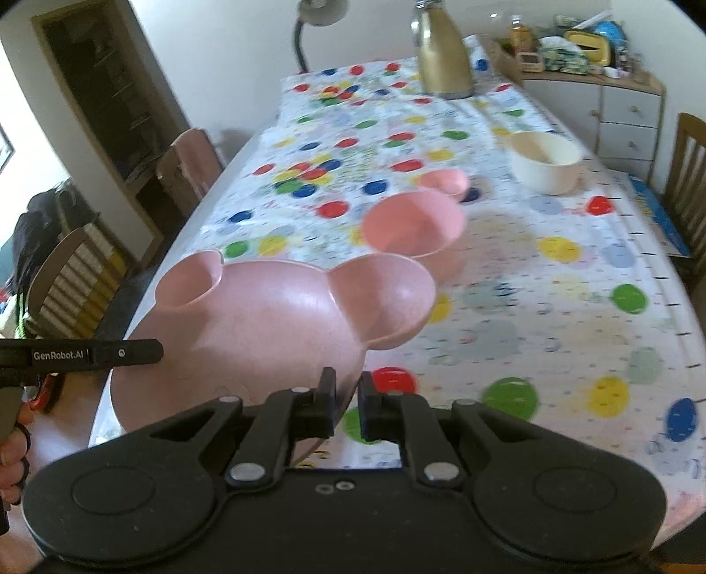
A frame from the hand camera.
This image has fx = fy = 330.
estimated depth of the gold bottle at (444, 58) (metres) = 0.606
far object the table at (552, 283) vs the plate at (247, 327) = table
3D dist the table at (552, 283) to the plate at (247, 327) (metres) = 0.298
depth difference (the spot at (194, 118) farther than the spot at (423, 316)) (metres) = 1.051
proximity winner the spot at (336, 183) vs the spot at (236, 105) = spot at (336, 183)
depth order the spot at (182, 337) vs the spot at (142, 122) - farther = spot at (142, 122)
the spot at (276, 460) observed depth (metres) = 0.060
